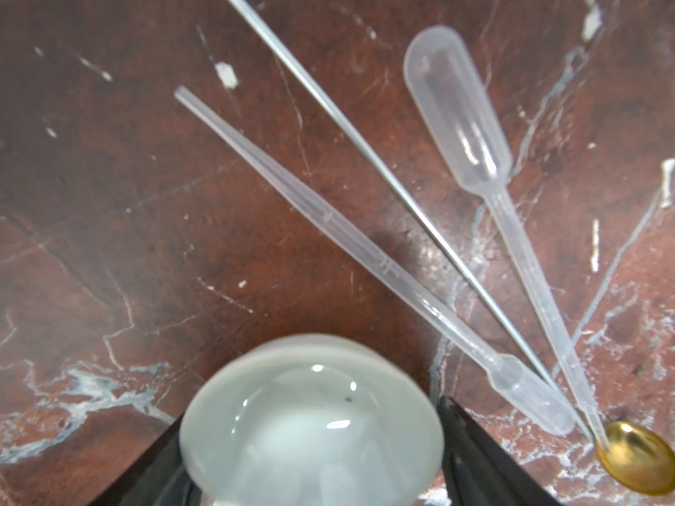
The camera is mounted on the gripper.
(1) what depth is pixel <71, 237> at
Answer in cm.
Solution: 7.2 cm
(2) does pixel <460, 188> sit further than 15 cm away from the lens
Write 1 for yes and 0 for no.
Solution: 0
(3) What depth would a depth sensor at the camera report for pixel <446, 219> (cm)?
Solution: 7.8 cm
(4) For the log: distance between pixel <236, 251> and pixel <460, 188> (cm)?
Solution: 6.1 cm
(5) From where this photo was taken, how far away is pixel <99, 26> (cm)?
Solution: 5.8 cm
